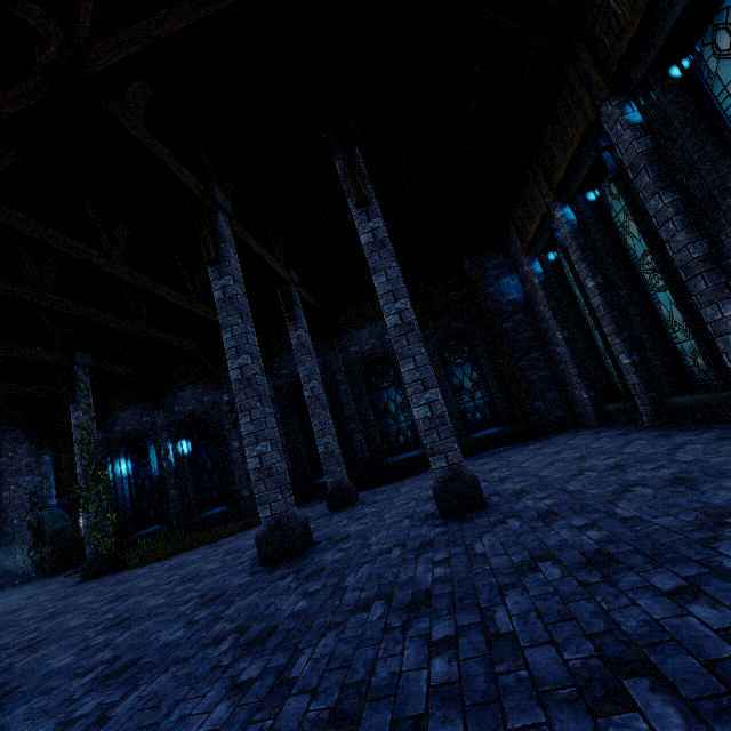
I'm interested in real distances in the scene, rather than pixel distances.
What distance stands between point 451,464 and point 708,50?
6637 millimetres

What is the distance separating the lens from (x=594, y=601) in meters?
2.39

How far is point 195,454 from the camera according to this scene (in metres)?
15.5

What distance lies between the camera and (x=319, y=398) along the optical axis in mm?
10484

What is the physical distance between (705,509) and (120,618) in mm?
7399

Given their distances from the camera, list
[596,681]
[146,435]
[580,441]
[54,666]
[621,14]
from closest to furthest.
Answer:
[596,681] → [54,666] → [621,14] → [580,441] → [146,435]

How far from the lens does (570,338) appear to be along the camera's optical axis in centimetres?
1130

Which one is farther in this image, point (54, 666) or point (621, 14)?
point (621, 14)

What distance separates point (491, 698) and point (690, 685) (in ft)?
2.84

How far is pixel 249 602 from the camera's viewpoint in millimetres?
4402

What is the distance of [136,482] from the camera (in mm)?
15781

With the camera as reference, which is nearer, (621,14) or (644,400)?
(621,14)

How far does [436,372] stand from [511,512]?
8.93m

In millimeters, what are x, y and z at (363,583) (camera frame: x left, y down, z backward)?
(18, 2338, -3928)

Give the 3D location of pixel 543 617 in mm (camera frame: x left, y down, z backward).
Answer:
(-1160, 1645, -2387)

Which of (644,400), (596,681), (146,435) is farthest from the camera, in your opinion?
(146,435)

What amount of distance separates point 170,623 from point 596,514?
5158mm

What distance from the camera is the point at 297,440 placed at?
14117 millimetres

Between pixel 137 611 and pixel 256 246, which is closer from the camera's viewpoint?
pixel 137 611

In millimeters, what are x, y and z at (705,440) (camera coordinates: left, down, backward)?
(-5226, 1151, -5621)

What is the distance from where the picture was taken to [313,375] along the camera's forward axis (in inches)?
419

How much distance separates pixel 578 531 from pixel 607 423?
872 cm

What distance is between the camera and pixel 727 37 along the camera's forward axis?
4.61 meters
